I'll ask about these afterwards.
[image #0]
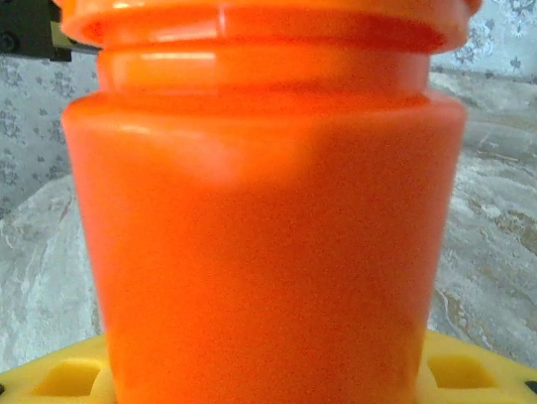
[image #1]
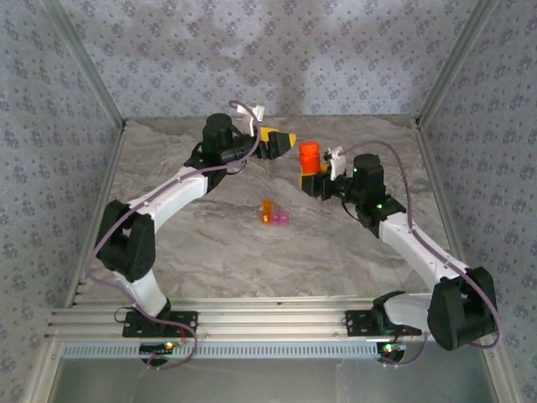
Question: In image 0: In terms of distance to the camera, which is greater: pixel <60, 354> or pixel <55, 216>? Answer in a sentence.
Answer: Pixel <55, 216>, it's more distant.

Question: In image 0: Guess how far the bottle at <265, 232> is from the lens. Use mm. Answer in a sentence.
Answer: That's 42mm.

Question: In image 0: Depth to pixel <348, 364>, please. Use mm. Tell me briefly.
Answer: Depth: 49mm.

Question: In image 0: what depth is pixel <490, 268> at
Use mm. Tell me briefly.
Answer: Roughly 322mm.

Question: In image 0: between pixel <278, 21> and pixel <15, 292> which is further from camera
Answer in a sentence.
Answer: I think pixel <15, 292>.

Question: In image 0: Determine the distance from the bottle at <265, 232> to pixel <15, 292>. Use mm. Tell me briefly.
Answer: Around 567mm.

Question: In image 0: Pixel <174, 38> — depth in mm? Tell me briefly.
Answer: About 43mm.

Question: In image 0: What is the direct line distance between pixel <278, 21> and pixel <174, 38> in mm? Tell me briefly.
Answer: Looks like 12mm.

